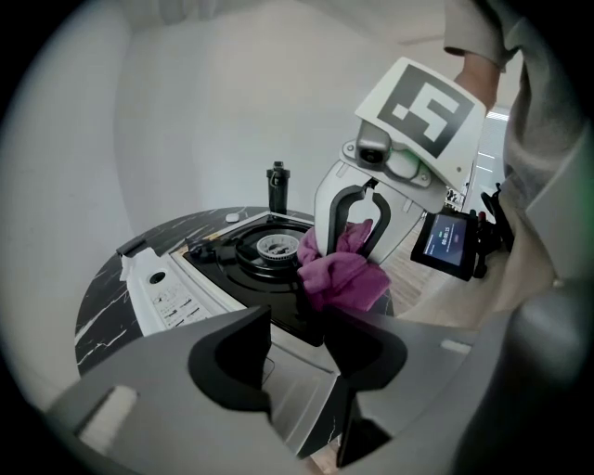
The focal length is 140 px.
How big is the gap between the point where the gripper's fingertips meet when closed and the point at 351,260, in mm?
51

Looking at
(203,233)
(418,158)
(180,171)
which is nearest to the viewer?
(418,158)

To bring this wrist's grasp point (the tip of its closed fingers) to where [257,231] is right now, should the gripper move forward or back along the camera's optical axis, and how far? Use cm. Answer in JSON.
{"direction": "forward", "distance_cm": 13.8}

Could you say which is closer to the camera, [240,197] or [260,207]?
[260,207]

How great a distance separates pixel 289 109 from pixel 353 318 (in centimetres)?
109.9

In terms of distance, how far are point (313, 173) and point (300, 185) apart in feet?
0.46

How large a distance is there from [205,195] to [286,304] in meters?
0.91

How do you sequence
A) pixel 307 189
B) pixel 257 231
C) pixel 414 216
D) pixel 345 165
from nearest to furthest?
pixel 414 216
pixel 345 165
pixel 257 231
pixel 307 189

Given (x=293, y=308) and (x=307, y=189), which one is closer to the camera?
(x=293, y=308)

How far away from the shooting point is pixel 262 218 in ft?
1.05

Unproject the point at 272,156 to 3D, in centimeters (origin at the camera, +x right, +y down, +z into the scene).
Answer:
(-16.3, -53.4, 84.0)

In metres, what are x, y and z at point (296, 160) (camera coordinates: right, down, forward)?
(-0.005, -0.546, 0.926)

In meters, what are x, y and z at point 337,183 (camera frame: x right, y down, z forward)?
(0.040, -0.054, 0.131)

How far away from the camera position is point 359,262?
113 mm

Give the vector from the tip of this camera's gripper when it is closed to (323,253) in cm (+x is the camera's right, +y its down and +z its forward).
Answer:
(2.1, -3.5, 4.0)

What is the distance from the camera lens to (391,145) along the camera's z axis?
0.08 meters

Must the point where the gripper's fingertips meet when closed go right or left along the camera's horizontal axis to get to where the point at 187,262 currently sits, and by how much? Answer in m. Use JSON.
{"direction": "left", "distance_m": 0.159}

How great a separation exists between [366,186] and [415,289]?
174.6 cm

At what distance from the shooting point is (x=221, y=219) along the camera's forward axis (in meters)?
0.52

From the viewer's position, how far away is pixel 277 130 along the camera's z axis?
76.7 cm

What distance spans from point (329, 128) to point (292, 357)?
125.1 cm

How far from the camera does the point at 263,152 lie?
2.636 feet

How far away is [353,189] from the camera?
125mm

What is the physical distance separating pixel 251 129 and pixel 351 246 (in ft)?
3.06

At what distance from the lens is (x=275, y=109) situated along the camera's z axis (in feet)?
2.28

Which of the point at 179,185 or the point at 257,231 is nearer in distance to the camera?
the point at 257,231

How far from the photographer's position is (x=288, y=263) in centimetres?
18.9
